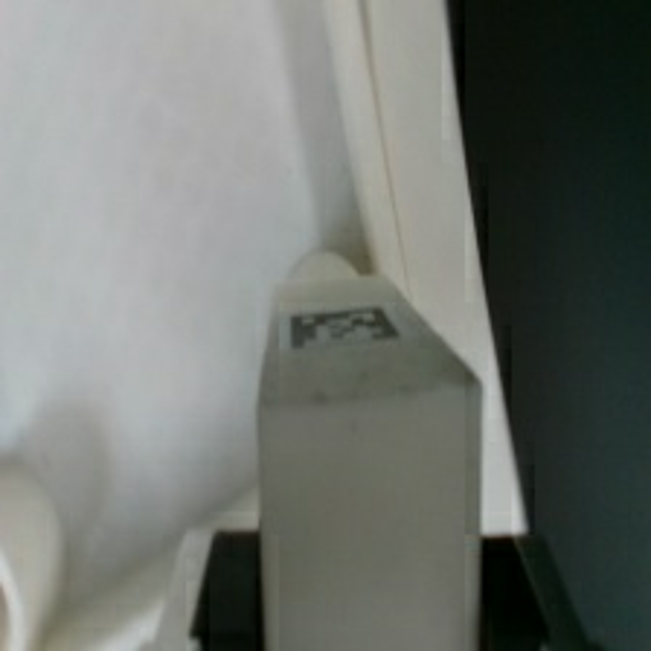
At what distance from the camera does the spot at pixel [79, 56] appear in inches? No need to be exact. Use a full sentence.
The spot at pixel [79, 56] has a depth from the camera of 6 in.

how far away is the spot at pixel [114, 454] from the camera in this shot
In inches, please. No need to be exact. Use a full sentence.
The distance from the camera to the spot at pixel [114, 454] is 6 in.

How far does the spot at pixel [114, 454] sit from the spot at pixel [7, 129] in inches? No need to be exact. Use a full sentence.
The segment joining the spot at pixel [7, 129] and the spot at pixel [114, 454] has a length of 3 in.

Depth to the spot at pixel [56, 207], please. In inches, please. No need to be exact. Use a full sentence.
The camera is separated from the spot at pixel [56, 207] by 6 in.

